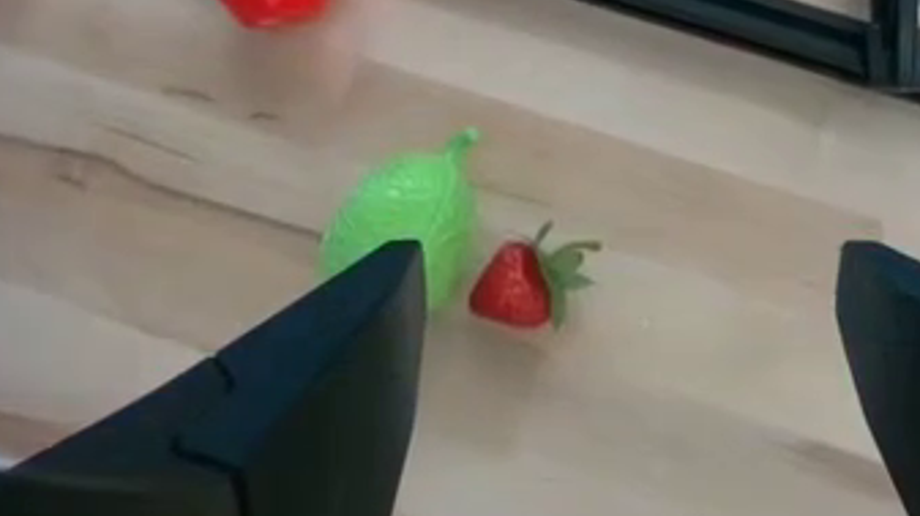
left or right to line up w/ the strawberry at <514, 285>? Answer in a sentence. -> With the gripper as reference, the strawberry at <514, 285> sits to the left.
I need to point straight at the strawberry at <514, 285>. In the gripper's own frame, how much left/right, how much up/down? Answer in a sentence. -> To center the strawberry at <514, 285> on the tool axis, the gripper moves 3.2 centimeters left and 10.9 centimeters down.
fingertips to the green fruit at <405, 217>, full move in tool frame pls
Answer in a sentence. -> Measured from the fingertips in gripper coordinates, the green fruit at <405, 217> lies 7.0 centimeters left, 8.3 centimeters down and 18.7 centimeters forward.
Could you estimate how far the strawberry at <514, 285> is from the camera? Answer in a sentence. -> The depth of the strawberry at <514, 285> is 32.0 centimeters.
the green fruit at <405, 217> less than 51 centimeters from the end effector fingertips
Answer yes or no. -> yes
